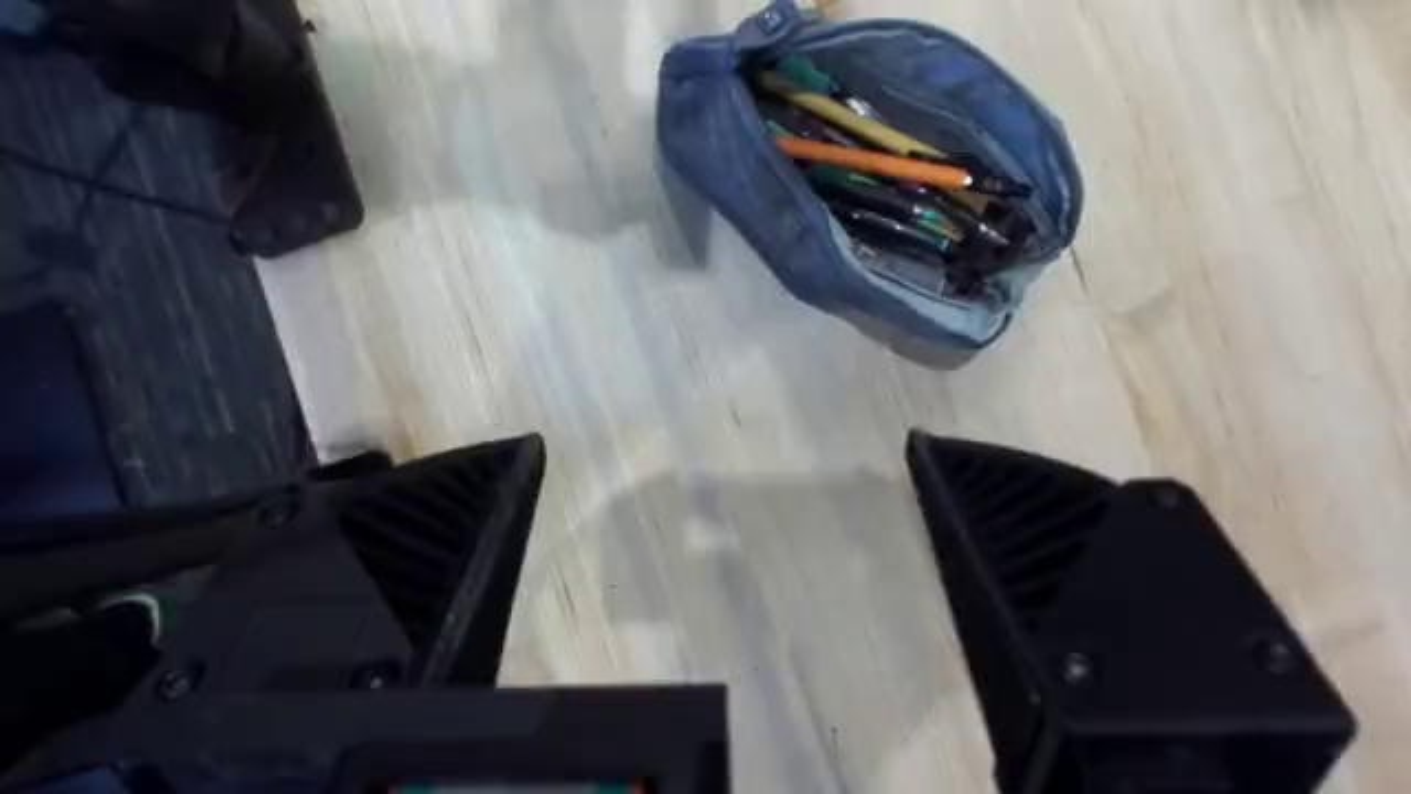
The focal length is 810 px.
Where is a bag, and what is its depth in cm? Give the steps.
Pixel: (938, 89)
Endpoints: (710, 37), (1028, 282)
Size in the image = √((1028 - 710)² + (282 - 37)²) = 401 px
Actual size ≈ 20.6 cm
Depth = focal length · actual size / size in the image = 810 · 20.6 / 401 = 41.6 cm
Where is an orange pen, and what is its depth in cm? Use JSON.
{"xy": [949, 177], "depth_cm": 41.0}
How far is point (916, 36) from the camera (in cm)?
36.5
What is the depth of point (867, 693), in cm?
45.3
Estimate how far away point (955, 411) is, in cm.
45.6
